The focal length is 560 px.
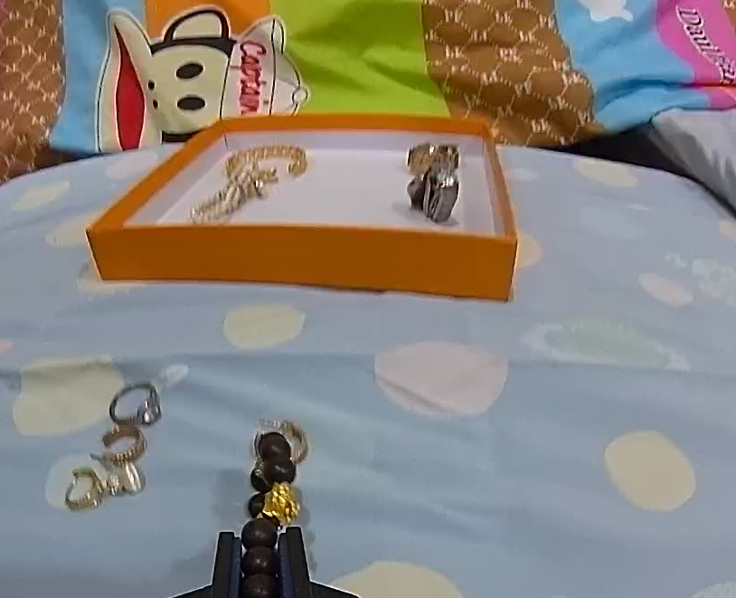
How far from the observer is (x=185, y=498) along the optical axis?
16.0 centimetres

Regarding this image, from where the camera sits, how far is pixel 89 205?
1.217 ft

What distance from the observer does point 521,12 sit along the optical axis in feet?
1.654

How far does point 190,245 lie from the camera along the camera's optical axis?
10.02 inches

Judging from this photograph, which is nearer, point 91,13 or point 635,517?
point 635,517

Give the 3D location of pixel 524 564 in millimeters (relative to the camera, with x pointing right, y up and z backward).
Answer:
(47, -71, -140)

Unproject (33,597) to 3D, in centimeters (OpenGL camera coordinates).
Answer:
(-9.7, -8.6, -12.6)

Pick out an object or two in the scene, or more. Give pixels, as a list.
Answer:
- dark beaded bracelet (268, 529)

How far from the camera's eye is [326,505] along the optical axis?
6.23 inches

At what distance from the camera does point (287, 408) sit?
0.192m

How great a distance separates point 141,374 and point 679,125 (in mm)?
460

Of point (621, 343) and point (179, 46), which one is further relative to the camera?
point (179, 46)

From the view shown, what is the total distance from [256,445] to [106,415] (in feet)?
0.214

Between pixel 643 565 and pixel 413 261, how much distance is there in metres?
0.152

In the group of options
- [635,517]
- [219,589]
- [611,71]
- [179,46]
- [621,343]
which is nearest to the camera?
[219,589]

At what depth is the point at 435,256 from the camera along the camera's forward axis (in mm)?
241

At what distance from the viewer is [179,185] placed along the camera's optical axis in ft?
1.169

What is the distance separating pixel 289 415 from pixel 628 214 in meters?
0.263
